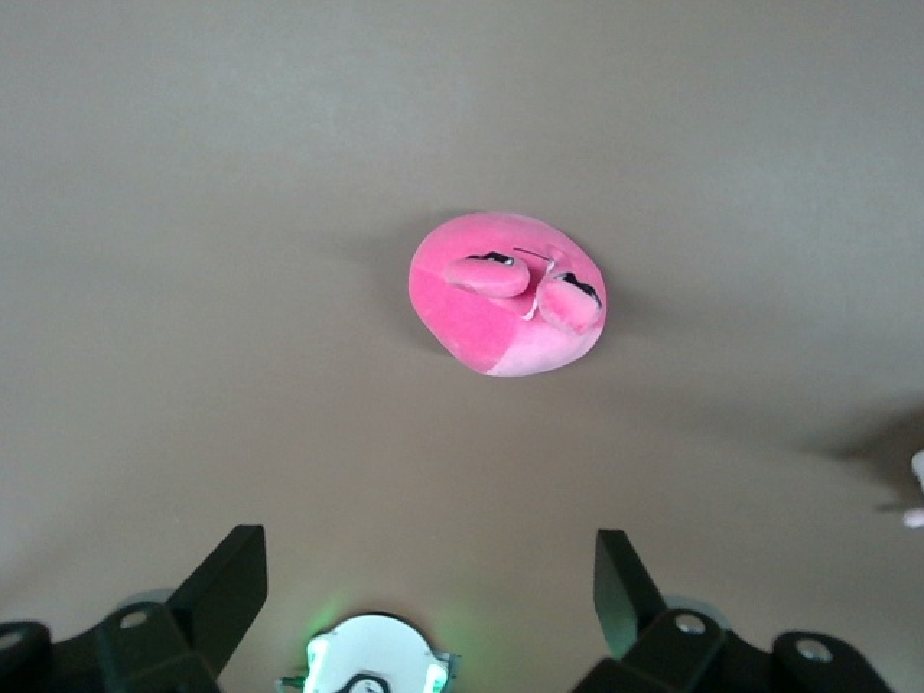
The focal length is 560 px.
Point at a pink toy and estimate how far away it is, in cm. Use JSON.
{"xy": [506, 289], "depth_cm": 40.0}
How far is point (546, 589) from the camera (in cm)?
68.0
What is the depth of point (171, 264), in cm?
60.0
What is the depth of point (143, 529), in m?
0.701
